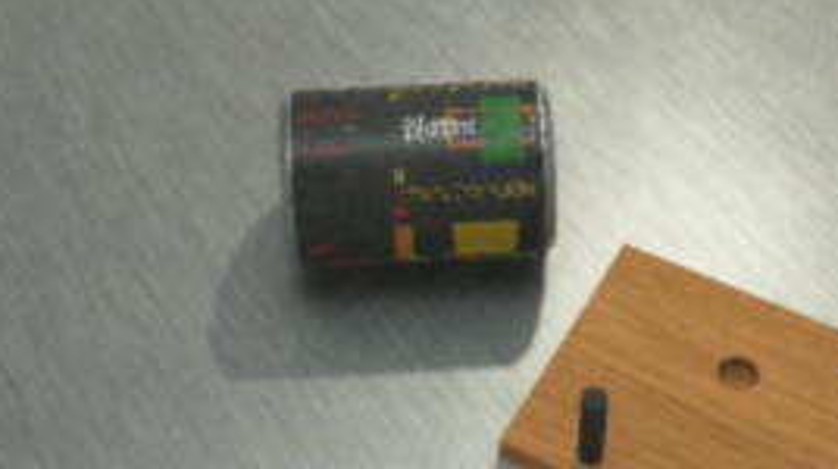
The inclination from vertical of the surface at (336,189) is 41 degrees.
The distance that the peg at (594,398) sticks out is 3.8 cm.
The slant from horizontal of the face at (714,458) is 0 degrees.
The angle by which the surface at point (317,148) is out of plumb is 67 degrees.
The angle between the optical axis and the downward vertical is 40 degrees.
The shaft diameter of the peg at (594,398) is 1.0 cm.
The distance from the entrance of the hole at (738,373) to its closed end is 0.7 cm.
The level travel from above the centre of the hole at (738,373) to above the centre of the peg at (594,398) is 7.1 cm.
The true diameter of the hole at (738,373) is 1.7 cm.
